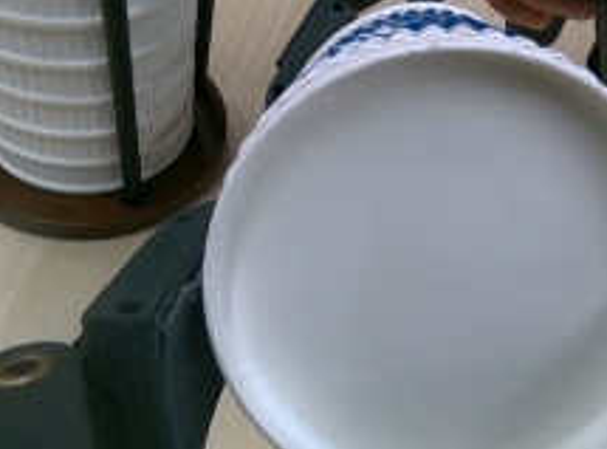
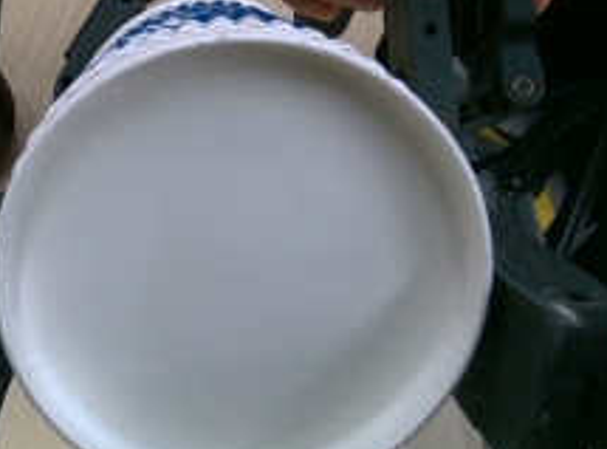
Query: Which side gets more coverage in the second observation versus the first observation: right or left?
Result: Right
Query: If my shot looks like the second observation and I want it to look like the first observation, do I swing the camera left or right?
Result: Left
